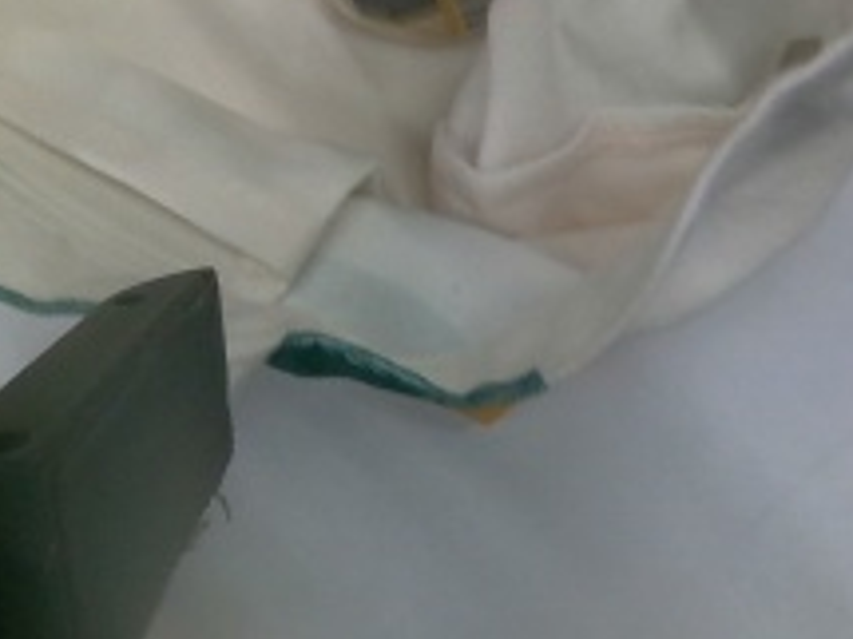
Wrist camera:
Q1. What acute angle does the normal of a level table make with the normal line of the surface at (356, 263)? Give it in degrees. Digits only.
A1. 22

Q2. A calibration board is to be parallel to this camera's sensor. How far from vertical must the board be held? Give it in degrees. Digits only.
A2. 78

